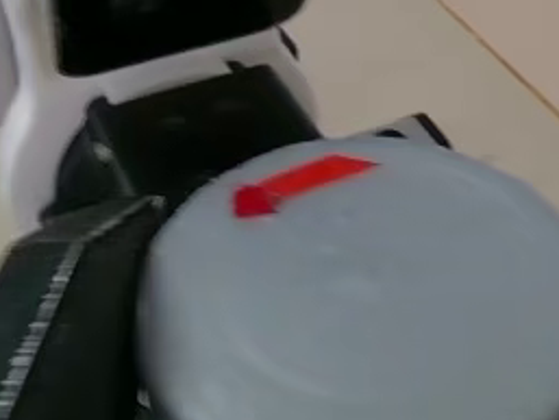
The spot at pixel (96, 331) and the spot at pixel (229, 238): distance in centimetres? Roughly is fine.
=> 2 centimetres
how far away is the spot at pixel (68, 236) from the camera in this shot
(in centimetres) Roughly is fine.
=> 8 centimetres
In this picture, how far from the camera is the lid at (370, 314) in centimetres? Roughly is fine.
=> 8 centimetres
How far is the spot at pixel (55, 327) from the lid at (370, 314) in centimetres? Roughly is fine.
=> 3 centimetres
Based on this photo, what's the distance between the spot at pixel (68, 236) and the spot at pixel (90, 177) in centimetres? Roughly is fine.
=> 6 centimetres
